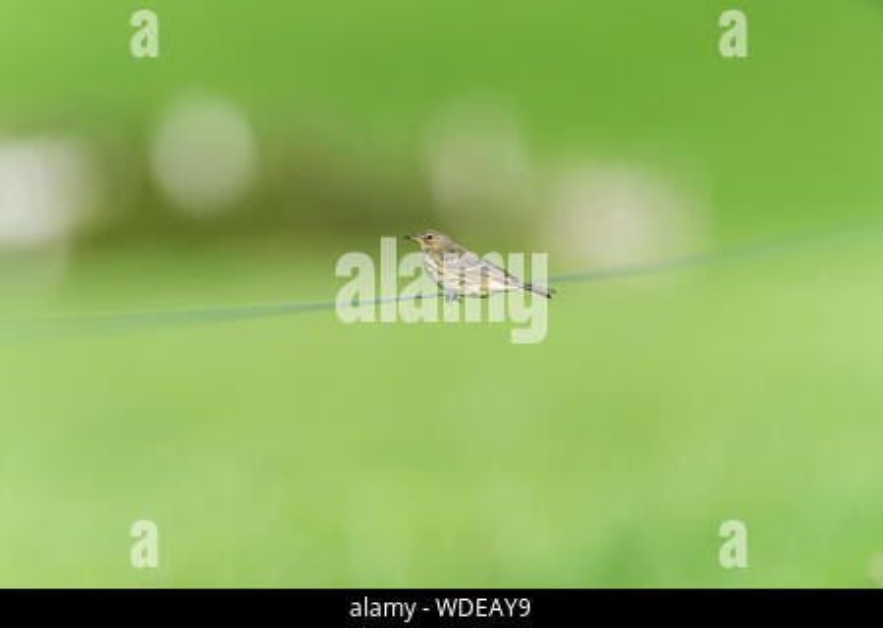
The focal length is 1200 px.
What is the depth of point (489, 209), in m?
1.08
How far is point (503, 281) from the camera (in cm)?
107.2
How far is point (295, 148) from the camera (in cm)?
106.6
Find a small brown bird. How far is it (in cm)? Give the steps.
Location: (466, 269)
Edges: (405, 238), (550, 297)
Size in pixels = √((550 − 405)² + (297 − 238)²) = 157 px
Actual size ≈ 14.0 cm
Depth = focal length × actual size / size in pixels = 1200 × 14.0 / 157 = 107.0 cm
